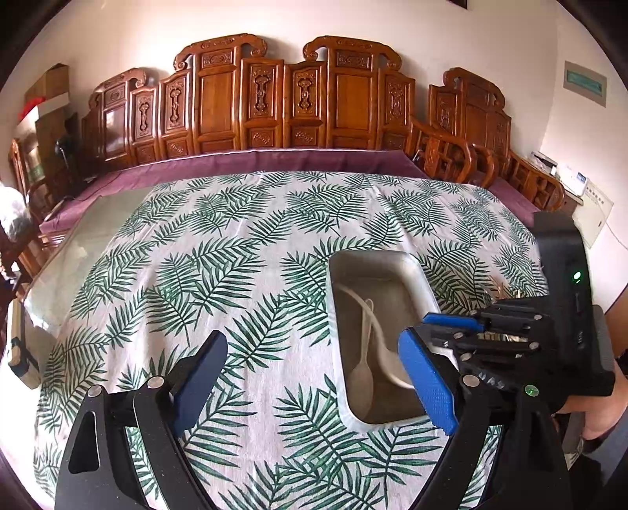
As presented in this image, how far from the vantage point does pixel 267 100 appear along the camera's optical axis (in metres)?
0.987

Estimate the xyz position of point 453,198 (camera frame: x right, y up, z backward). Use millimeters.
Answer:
(392, 192, -574)

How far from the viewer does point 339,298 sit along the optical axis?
31.3cm

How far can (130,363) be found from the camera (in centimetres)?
21.9

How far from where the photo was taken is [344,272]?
1.055ft

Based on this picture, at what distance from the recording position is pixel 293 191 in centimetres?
52.7

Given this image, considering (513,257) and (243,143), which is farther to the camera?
(243,143)

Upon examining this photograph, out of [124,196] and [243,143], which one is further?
[243,143]

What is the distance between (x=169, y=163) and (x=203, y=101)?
370 mm

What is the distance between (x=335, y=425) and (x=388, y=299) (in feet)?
0.582

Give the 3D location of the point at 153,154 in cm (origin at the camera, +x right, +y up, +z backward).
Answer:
(-91.3, 64.0, -104.3)

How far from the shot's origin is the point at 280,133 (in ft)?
3.555

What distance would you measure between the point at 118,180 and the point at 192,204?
0.927 m

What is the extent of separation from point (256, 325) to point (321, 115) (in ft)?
3.732

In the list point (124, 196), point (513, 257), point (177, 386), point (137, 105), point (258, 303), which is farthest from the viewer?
point (137, 105)

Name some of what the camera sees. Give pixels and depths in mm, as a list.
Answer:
- tray (334, 314): 235 mm
- small spoon (363, 377): 226 mm
- table (196, 275): 333 mm

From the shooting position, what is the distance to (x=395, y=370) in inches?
9.40

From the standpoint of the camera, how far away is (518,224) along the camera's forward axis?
0.527m
